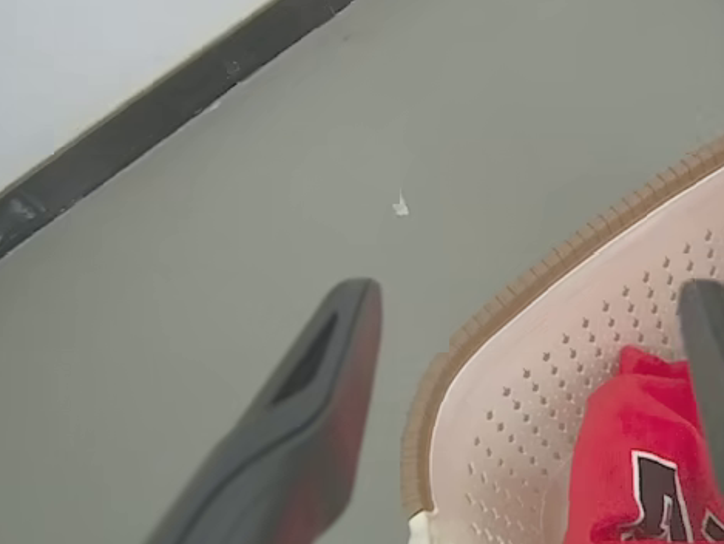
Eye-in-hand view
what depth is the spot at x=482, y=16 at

approx. 0.654 meters

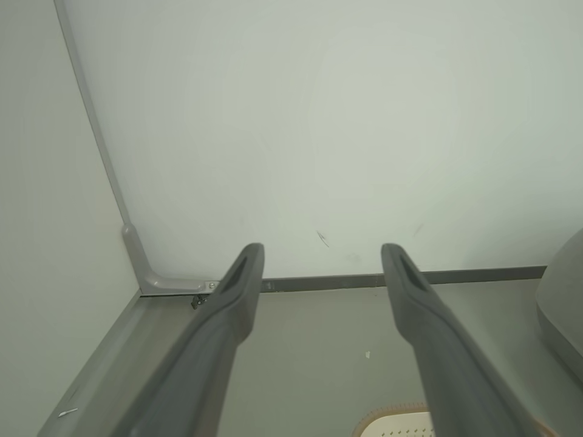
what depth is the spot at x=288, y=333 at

approx. 0.752 meters

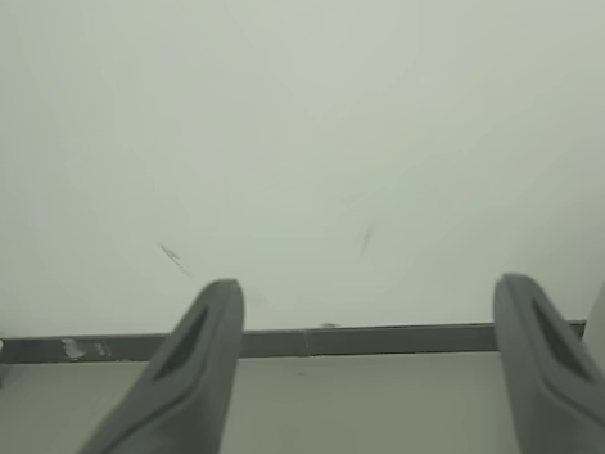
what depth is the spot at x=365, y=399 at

approx. 0.817 meters

